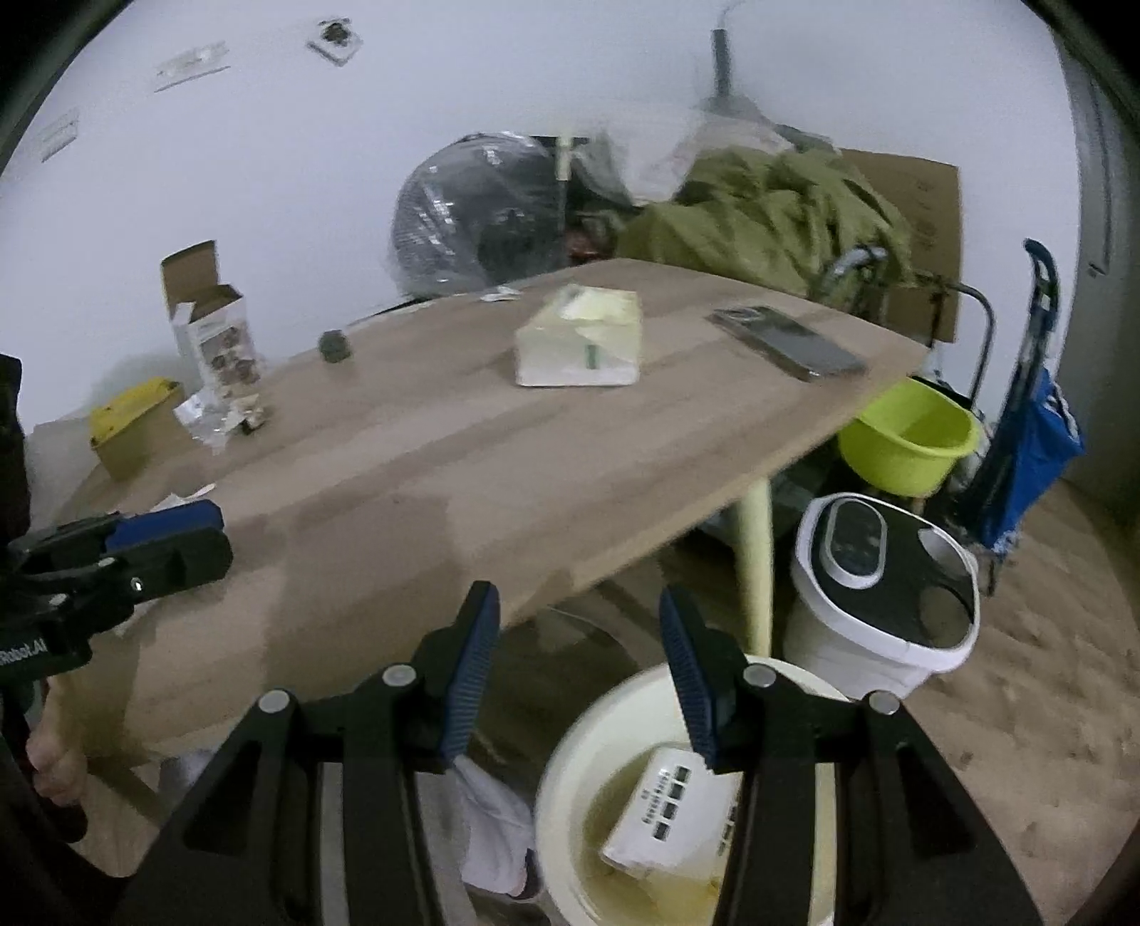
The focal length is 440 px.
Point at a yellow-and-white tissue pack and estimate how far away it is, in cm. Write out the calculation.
Location: (581, 342)
Edge pixels: (515, 335), (642, 335)
Span in pixels = 642 - 515 = 127 px
Actual span ~ 10.0 cm
Distance from the camera = focal length * actual span / span in pixels = 440 * 10.0 / 127 = 34.6 cm
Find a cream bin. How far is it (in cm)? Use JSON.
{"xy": [563, 770], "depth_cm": 23.4}
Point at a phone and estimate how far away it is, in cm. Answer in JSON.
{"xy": [788, 342], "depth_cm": 36.6}
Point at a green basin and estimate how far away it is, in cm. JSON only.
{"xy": [905, 442], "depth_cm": 74.5}
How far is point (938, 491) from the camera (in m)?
1.148
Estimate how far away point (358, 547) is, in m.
0.217
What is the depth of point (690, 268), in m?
0.710
